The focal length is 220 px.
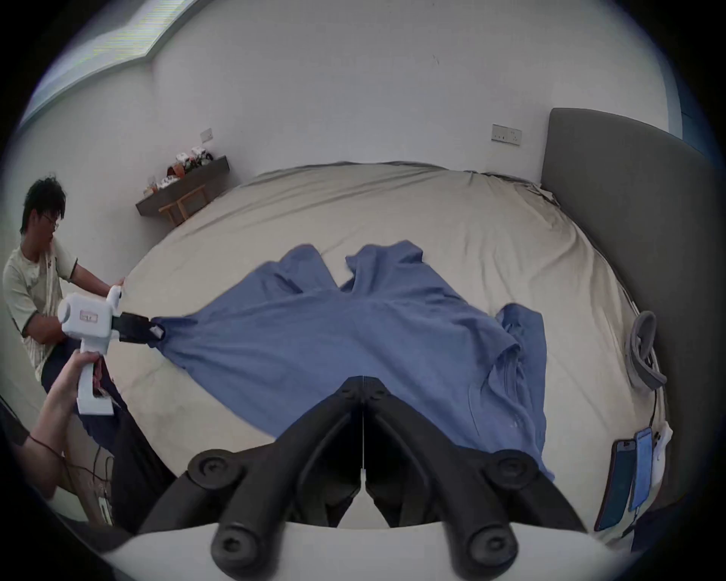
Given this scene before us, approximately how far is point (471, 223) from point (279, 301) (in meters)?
0.550

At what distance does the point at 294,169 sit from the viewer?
1.257 metres

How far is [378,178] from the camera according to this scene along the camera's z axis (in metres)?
0.903

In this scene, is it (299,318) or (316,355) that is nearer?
(316,355)

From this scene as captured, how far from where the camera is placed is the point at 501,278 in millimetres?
391

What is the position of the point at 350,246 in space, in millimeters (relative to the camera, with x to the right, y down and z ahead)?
(-31, -105, 510)

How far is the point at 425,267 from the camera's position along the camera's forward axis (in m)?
0.405

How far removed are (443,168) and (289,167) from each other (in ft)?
3.386

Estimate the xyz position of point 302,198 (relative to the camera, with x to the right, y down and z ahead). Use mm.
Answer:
(-243, -367, 793)

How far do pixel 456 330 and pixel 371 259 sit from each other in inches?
9.12

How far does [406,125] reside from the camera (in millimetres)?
948

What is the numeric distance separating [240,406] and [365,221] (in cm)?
53.9

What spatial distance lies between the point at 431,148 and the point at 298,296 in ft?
3.720

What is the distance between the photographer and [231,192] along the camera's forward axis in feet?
3.729

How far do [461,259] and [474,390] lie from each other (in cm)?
29.6

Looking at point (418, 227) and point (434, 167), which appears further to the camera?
point (434, 167)

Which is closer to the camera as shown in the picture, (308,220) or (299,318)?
(299,318)

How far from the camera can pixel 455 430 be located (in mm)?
211

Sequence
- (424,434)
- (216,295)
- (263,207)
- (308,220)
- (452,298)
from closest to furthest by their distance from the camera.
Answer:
(424,434), (452,298), (216,295), (308,220), (263,207)

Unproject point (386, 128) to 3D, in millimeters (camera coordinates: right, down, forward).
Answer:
(134, -912, 990)

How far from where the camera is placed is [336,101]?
921mm

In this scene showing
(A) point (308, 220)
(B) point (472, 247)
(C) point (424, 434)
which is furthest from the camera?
(A) point (308, 220)

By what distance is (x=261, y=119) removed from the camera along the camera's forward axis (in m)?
1.058
